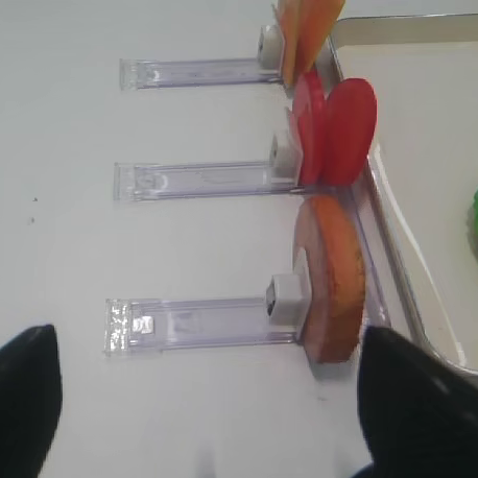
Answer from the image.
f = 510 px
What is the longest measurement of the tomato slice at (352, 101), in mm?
About 75 mm
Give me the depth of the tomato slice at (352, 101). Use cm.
About 36.0 cm
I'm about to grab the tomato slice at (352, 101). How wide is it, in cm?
About 3.4 cm
